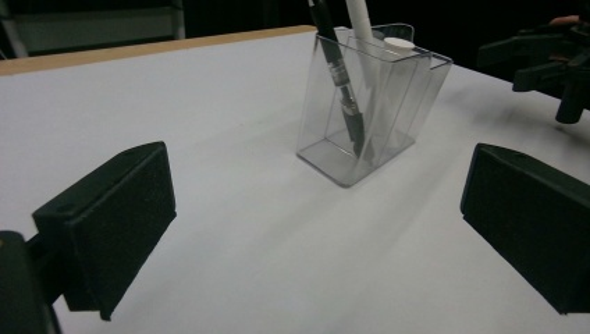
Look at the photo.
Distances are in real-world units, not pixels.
Please give distance of the spot at x=281, y=128 from the spot at x=182, y=144. Answer: 3.7 inches
Measure how much further back the spot at x=77, y=34 is relative to the spot at x=281, y=128. Answer: 44.1 inches
How far back from the lens is the spot at x=269, y=102? Answer: 13.5 inches
